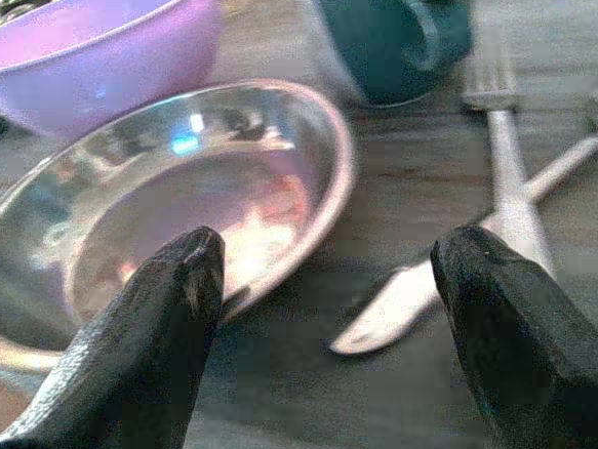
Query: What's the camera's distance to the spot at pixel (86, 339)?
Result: 61 mm
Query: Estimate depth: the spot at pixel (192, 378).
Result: 77 mm
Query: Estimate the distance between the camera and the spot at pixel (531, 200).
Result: 126 mm
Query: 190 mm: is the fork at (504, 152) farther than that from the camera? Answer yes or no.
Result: No
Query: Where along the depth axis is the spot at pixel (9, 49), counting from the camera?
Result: 246 mm
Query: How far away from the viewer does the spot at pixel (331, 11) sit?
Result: 158 mm
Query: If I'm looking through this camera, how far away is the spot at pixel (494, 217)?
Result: 126 mm
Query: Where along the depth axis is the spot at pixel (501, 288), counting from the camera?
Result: 69 mm
